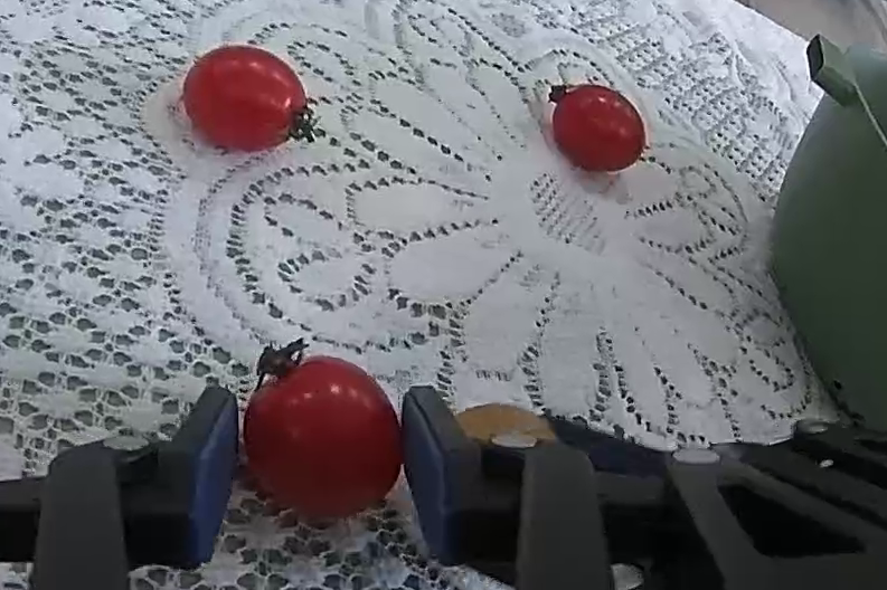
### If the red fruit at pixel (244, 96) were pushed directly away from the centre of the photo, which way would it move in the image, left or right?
Left

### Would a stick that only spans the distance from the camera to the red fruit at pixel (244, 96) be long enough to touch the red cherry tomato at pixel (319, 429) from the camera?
Yes

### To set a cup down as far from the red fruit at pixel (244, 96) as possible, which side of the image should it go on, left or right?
Right

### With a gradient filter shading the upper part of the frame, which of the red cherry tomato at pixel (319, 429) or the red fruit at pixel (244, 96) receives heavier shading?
The red fruit

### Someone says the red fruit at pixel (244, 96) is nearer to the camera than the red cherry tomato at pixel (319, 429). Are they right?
No

